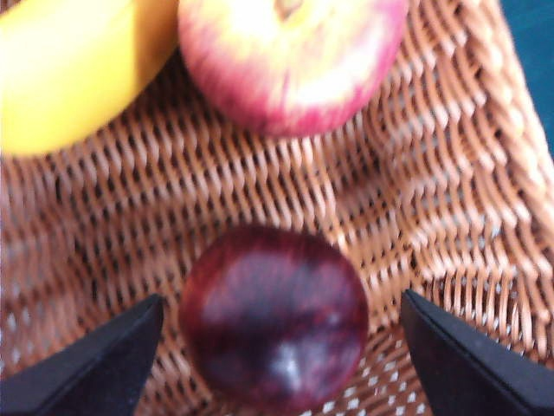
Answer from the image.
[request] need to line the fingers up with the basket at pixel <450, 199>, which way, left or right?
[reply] right
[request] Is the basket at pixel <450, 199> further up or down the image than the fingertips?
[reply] up
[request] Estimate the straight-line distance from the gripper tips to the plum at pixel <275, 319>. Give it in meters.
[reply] 0.018 m
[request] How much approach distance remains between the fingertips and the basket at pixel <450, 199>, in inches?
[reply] 1.4 in
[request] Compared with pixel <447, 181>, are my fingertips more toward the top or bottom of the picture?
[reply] bottom
